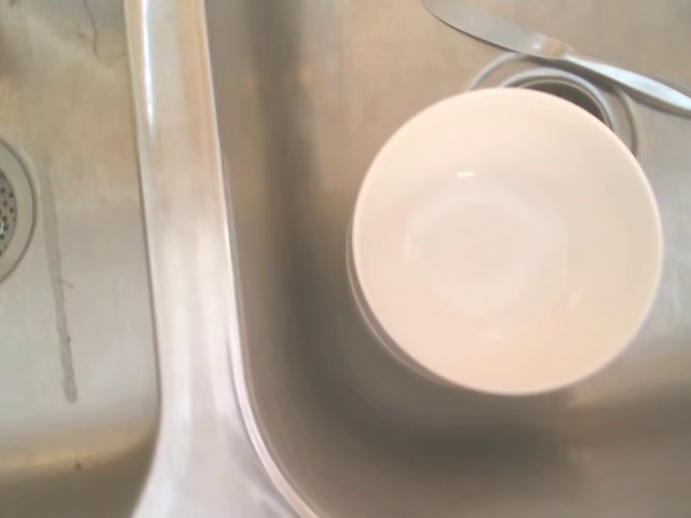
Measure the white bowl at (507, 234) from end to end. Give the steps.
Real span ≈ 15.0 cm
Opposite edges: (352, 241), (661, 241)
Apparent span = 661 - 352 = 309 px
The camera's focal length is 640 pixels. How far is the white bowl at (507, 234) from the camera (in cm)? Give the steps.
Distance = focal length × real span / apparent span = 640 × 15.0 / 309 = 31.1 cm
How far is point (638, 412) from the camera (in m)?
0.415
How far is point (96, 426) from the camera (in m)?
0.412
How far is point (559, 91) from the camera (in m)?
0.433
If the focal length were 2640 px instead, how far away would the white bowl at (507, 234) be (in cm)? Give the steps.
Distance = focal length × real span / apparent span = 2640 × 15.0 / 309 = 128.2 cm
